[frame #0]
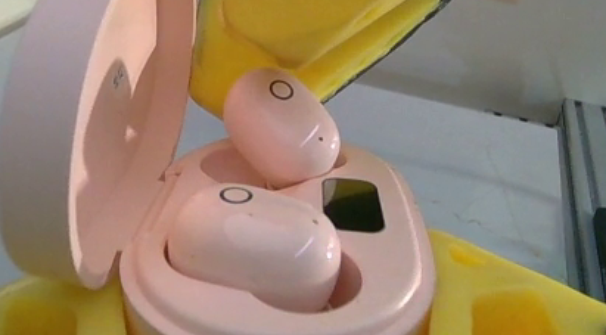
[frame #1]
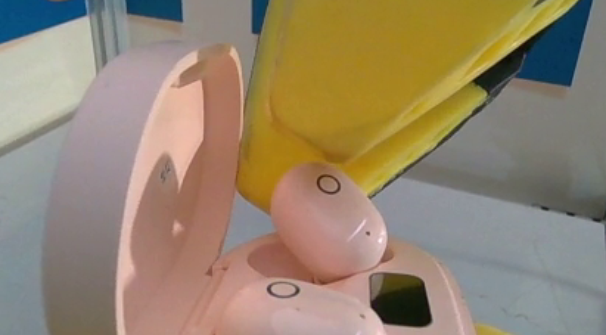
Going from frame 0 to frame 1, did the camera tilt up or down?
Up
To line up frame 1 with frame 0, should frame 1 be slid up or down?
Up
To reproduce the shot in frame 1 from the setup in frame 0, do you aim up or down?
Up
